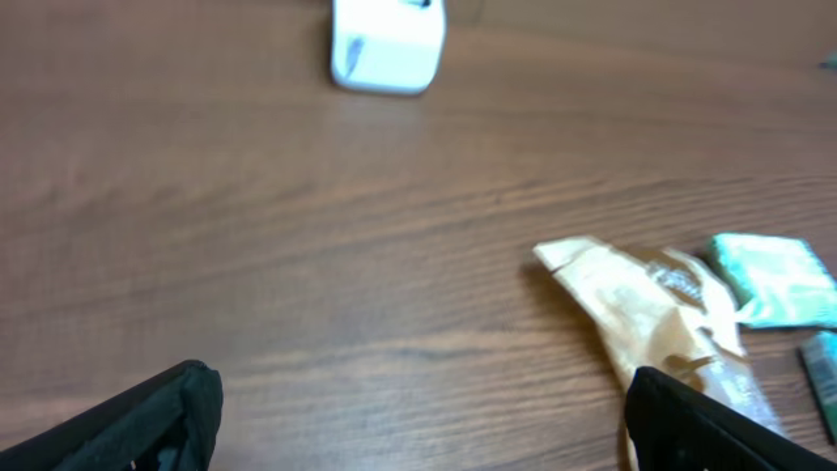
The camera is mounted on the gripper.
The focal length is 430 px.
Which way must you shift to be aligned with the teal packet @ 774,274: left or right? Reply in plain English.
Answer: With respect to the fingers, the teal packet @ 774,274 is located on the right.
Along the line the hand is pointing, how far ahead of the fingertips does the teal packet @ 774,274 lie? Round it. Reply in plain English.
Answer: The approach-axis offset between the TCP and the teal packet @ 774,274 is 20 cm.
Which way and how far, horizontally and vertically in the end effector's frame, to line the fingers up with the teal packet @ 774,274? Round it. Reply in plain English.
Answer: To line the gripper up with the teal packet @ 774,274 in its own frame, it should move 27 cm to the right and 9 cm down.
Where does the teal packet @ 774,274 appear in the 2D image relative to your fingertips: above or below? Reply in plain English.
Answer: The teal packet @ 774,274 appears above the fingertips in the 2D image.
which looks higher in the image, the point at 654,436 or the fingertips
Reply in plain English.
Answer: In the image, the fingertips appear higher than the point at 654,436.
